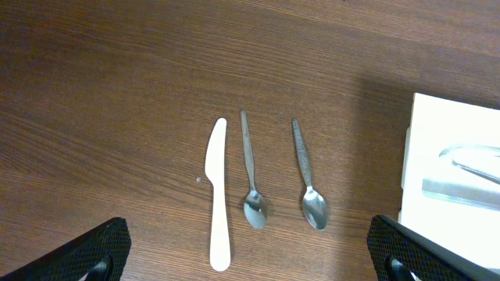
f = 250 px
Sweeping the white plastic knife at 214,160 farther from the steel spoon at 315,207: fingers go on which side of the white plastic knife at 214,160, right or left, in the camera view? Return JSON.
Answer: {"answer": "right"}
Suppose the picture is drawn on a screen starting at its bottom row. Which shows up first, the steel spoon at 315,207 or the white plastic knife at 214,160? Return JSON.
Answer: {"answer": "the steel spoon"}
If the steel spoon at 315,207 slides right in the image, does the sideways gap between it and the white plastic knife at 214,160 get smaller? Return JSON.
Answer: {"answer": "no"}
